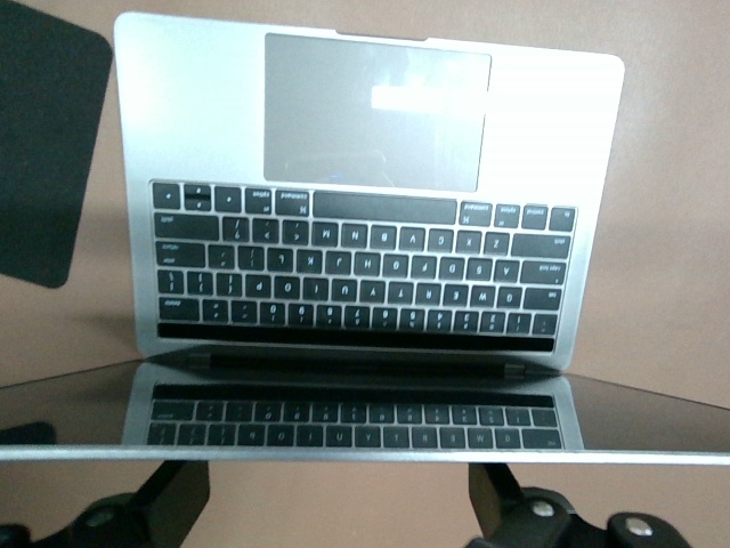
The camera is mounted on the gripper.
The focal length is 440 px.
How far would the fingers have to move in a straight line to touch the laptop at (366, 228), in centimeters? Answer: 15.4cm
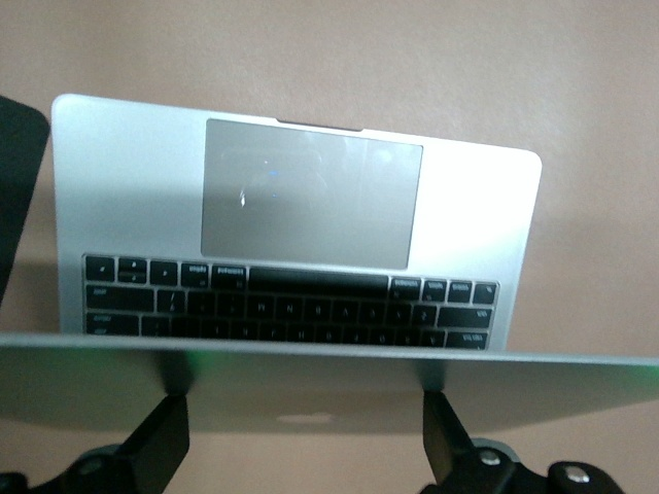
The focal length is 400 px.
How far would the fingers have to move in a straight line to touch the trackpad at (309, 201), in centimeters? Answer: 13.0cm
